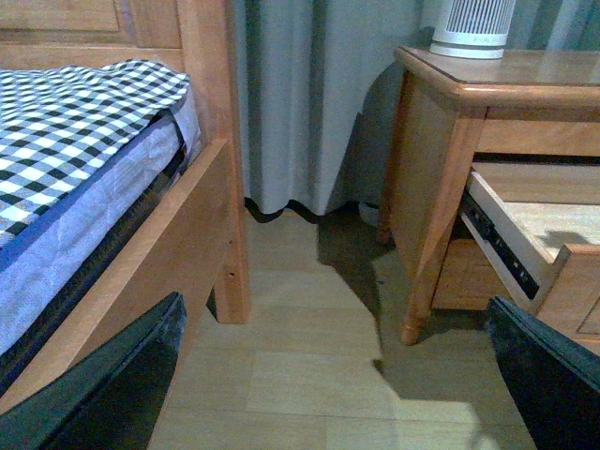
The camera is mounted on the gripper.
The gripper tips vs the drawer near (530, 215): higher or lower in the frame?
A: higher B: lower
B

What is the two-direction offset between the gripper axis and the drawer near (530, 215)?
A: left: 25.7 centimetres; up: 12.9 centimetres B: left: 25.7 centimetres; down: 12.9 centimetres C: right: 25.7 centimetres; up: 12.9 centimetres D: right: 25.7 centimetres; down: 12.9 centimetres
D

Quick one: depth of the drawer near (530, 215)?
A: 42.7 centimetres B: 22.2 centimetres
A

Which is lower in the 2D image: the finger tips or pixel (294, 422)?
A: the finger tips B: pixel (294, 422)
B

